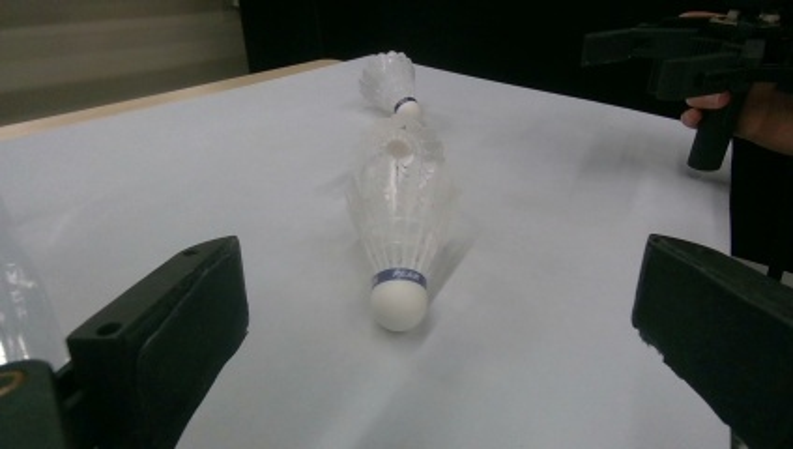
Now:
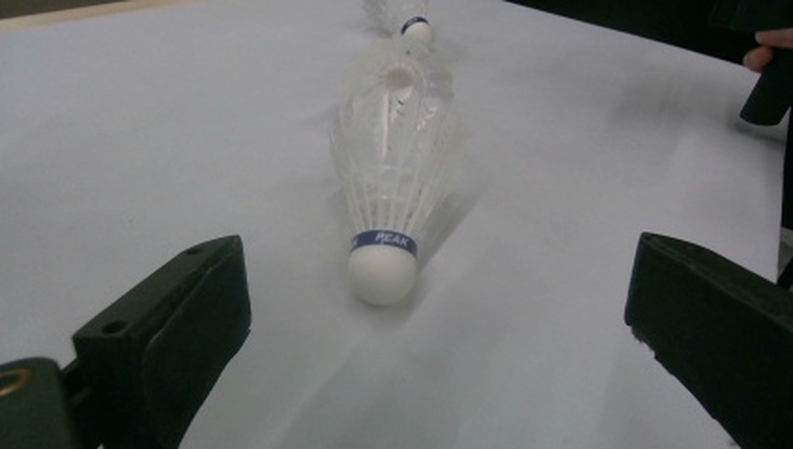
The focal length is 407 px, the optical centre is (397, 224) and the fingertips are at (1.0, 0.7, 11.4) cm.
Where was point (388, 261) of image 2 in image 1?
[404, 293]
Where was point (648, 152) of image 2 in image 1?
[614, 197]
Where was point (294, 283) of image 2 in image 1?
[323, 319]
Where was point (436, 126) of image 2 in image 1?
[434, 184]
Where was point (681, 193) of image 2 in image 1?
[646, 229]
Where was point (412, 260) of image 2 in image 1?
[424, 292]
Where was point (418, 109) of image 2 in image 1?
[419, 171]
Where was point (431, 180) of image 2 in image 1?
[433, 227]
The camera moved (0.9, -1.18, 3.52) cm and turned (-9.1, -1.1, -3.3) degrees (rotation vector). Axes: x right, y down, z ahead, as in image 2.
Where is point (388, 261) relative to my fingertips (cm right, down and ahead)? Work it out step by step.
Same point in image 1: (404, 293)
Lens distortion: small
Corrected for the turn = (404, 293) rotated by (9.1, 1.1, 3.3) degrees = (410, 228)
Disparity in y = 228 - 261 = -33 px
Pixels from centre = 228 - 224 = 4 px
Depth = (focal length × move down - pixels from centre × move ahead) / disparity = (407 × (-1.18) - 4 × 3.52) / (-33) = (-480.26 - 14.08) / (-33) = -494.34 / (-33) = 15.0 cm
Right of the camera = (x - centre x) × depth / focal length = (388 - 397) × 15.0 / 407 = -0.3 cm
Down from the camera = (y - centre y) × depth / focal length = (261 - 224) × 15.0 / 407 = 1.4 cm
From the fingertips = (right, down, depth) - fingertips = (-0.3, 1.4, 15.0) - (1.0, 0.7, 11.4) = (-1.3, 0.7, 3.6) cm
Between the fingers? no
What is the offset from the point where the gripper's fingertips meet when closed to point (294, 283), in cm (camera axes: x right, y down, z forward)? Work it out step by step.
Same point in image 1: (323, 319)
Lens distortion: small
Corrected for the turn = (323, 319) rotated by (9.1, 1.1, 3.3) degrees = (329, 249)
Disparity in x = 329 - 294 = 35 px
Pixels from centre = 329 - 397 = -68 px
Depth = (focal length × move right - pixels from centre × move ahead) / disparity = (407 × 0.9 - (-68) × 3.52) / 35 = (366.3 - (-239.36)) / 35 = 605.66 / 35 = 17.3 cm
Right of the camera = (x - centre x) × depth / focal length = (294 - 397) × 17.3 / 407 = -4.4 cm
Down from the camera = (y - centre y) × depth / focal length = (283 - 224) × 17.3 / 407 = 2.5 cm
From the fingertips = (right, down, depth) - fingertips = (-4.4, 2.5, 17.3) - (1.0, 0.7, 11.4) = (-5.4, 1.8, 5.9) cm
Between the fingers? no
